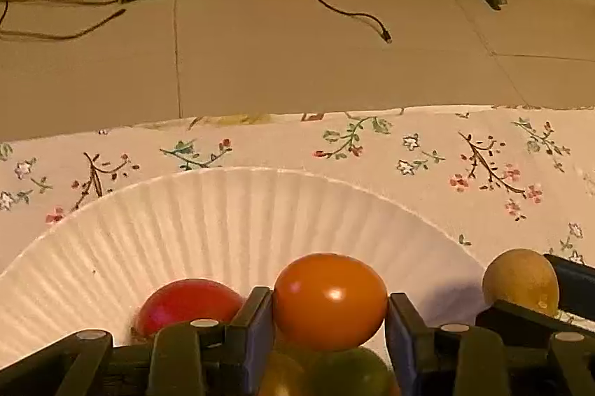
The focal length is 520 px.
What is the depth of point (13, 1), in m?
0.802
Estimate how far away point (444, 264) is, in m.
0.196
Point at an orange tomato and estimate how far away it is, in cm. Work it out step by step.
Location: (329, 301)
Opposite edges: (274, 301), (387, 301)
Size in the image = 387 - 274 = 113 px
Real size ≈ 3.1 cm
Depth = focal length · real size / size in the image = 520 · 3.1 / 113 = 14.3 cm
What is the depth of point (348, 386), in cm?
16.3
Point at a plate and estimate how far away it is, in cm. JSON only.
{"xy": [233, 215], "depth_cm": 19.4}
